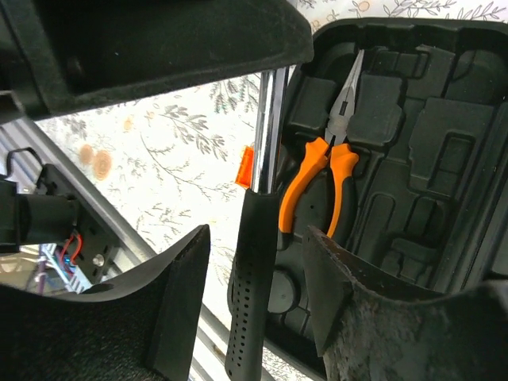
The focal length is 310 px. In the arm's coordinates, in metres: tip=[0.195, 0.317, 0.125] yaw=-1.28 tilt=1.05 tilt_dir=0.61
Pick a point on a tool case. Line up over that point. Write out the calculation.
Tool case: pixel (427, 130)
Going straight down, the gripper lands at: (328, 228)
Gap right in the picture ≈ 0.075 m
Gap up in the picture ≈ 0.063 m
Picture right, in the arm's axes = (cos(yaw), sin(yaw)) = (cos(-1.28), sin(-1.28)) = (0.287, -0.958)
Picture up, in the arm's axes = (-sin(yaw), cos(yaw)) = (0.958, 0.287)
Move = gap right * picture right + gap up * picture up = 0.075 * (0.287, -0.958) + 0.063 * (0.958, 0.287) = (0.082, -0.054) m
New position = tip + move = (0.195, 0.317) + (0.082, -0.054) = (0.277, 0.263) m
Distance to move = sqrt(0.082^2 + (-0.054)^2) = 0.098 m
Lined up to begin with (within 0.02 m)? 0.098 >= 0.02, so no
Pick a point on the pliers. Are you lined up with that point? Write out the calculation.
Pliers: pixel (330, 150)
Going straight down, the gripper lands at: (328, 228)
Gap right in the picture ≈ 0.010 m
Gap up in the picture ≈ 0.059 m
Picture right, in the arm's axes = (cos(yaw), sin(yaw)) = (cos(-1.28), sin(-1.28)) = (0.287, -0.958)
Picture up, in the arm's axes = (-sin(yaw), cos(yaw)) = (0.958, 0.287)
Move = gap right * picture right + gap up * picture up = 0.010 * (0.287, -0.958) + 0.059 * (0.958, 0.287) = (0.059, 0.007) m
New position = tip + move = (0.195, 0.317) + (0.059, 0.007) = (0.254, 0.324) m
Distance to move = sqrt(0.059^2 + 0.007^2) = 0.059 m
Lined up (within 0.02 m)? 0.059 >= 0.02, so no
